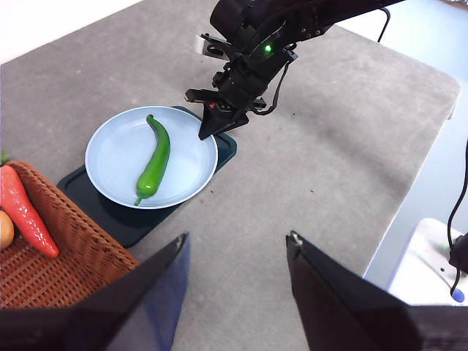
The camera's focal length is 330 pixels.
[request] Quick one: tapping the carrot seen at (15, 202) to move it farther from the green pepper seen at (150, 179). right or left side, as seen in the image?
[reply] Right
[request] A horizontal scan of the image sees the carrot before the green pepper seen at (150, 179). At which edge, left or right, does the scan finish?
[reply] Right
[request] To move the wicker basket seen at (91, 259) away from the middle of the image, do I slide it left or right?
[reply] Left
[request] Which side edge of the image is the wicker basket seen at (91, 259) close to, left or right?
[reply] Left
